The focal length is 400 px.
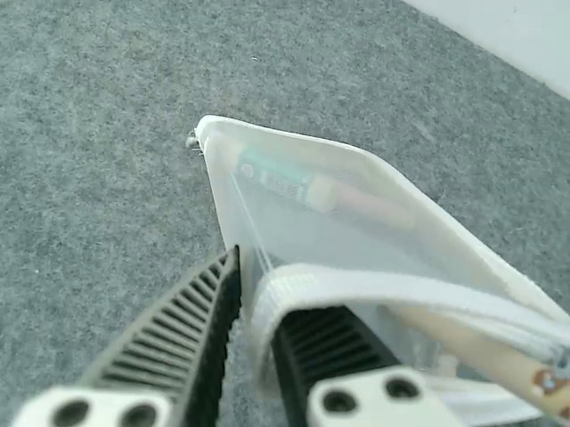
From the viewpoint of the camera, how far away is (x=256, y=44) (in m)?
0.302

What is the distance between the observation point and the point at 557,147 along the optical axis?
0.333 m

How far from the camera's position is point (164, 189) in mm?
253

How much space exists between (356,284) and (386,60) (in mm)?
265

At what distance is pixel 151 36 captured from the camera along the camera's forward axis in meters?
0.285

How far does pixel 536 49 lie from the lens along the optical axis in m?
0.340

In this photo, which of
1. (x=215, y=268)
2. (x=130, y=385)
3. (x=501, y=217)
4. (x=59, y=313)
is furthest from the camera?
(x=501, y=217)

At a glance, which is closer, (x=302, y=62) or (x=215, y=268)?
(x=215, y=268)

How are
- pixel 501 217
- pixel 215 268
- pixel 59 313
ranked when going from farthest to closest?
pixel 501 217 > pixel 59 313 > pixel 215 268

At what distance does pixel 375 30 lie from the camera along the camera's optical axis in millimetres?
331

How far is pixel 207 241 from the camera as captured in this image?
0.815 feet

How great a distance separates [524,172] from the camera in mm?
317

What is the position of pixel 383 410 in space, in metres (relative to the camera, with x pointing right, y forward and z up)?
(0.017, 0.071, -0.034)

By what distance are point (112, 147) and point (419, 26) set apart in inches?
10.55

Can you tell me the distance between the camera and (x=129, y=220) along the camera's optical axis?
0.798 ft

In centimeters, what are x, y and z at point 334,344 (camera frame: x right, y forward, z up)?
(1.2, 9.4, -3.0)

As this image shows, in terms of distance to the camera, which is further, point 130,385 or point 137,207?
point 137,207

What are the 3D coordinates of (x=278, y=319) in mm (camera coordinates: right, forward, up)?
(-1, 104, -26)

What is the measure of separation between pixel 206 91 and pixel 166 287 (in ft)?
0.451

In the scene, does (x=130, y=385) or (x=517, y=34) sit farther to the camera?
(x=517, y=34)

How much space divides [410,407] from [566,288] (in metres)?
0.287

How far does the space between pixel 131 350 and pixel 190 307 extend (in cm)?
1.9

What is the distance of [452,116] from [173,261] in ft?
0.789
